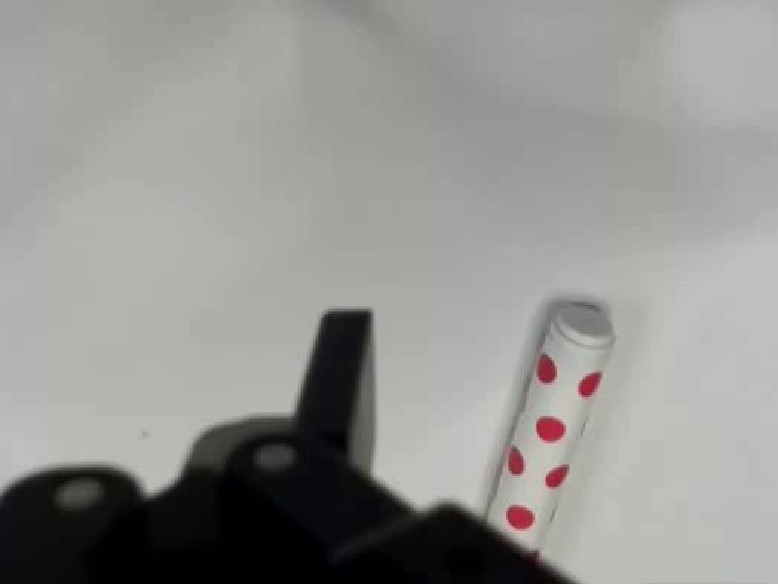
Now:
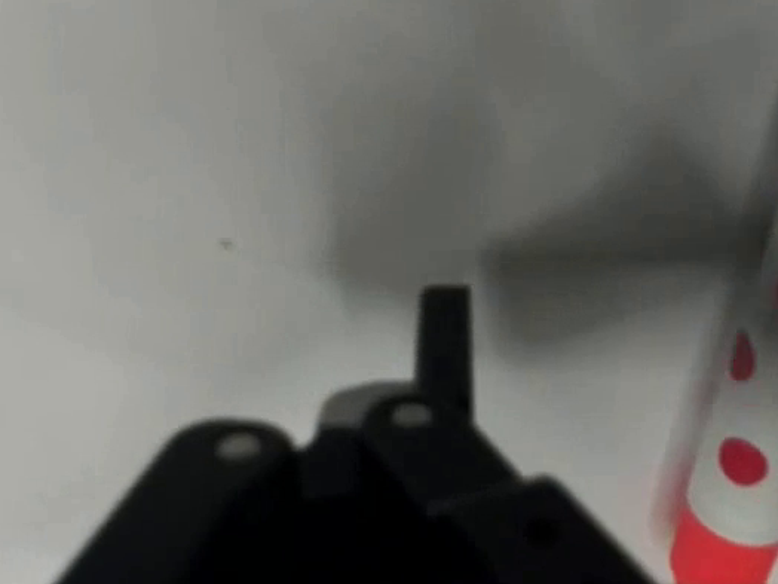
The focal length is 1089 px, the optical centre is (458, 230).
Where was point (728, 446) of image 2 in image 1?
hidden
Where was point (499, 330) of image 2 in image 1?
hidden
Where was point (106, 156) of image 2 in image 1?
[80, 383]
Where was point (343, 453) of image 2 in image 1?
on the gripper
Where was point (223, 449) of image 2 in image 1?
on the gripper
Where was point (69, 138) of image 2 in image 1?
[59, 372]
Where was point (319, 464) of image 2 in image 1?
on the gripper
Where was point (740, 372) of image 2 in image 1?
hidden
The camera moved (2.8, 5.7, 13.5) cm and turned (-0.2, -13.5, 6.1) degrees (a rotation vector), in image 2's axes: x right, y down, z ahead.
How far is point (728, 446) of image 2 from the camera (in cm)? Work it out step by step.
In image 1: hidden, so can't triangulate
Depth by eye ≈ 16.1 cm
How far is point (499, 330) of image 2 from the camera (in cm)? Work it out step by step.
In image 1: hidden, so can't triangulate
Depth by eye ≈ 17.0 cm
